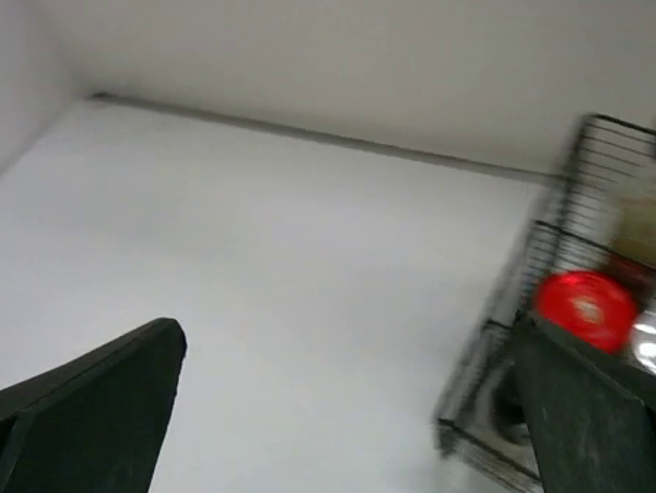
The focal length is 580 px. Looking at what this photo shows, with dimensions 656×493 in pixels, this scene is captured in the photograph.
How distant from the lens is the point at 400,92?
69.5 cm

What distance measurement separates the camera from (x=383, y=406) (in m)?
0.549

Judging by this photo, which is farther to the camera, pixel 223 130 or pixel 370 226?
pixel 223 130

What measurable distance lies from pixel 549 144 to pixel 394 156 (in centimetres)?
19.1

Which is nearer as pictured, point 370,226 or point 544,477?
point 544,477

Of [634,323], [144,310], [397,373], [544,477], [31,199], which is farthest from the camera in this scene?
[31,199]

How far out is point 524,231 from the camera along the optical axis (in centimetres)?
63.6

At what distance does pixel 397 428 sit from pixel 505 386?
17.9 cm

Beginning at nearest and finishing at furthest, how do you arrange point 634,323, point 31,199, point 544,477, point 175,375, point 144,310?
point 544,477 → point 175,375 → point 634,323 → point 144,310 → point 31,199

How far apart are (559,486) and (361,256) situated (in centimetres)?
54.6

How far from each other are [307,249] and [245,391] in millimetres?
181

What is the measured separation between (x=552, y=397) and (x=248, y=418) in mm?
491

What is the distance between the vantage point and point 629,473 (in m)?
0.081

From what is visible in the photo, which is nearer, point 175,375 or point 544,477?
point 544,477

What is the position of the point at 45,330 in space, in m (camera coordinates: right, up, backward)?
(-0.324, -0.098, -0.680)

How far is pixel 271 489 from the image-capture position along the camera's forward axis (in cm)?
52.3

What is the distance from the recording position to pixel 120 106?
91.1 centimetres

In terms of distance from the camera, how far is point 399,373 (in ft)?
1.856

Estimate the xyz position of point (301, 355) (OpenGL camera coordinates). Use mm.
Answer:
(-26, -113, -598)

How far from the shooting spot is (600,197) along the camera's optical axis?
2.125ft

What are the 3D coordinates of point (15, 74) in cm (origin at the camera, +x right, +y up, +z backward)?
(-46.5, 25.6, -88.5)

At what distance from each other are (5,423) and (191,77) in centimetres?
80.8

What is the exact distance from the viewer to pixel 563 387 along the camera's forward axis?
0.108m
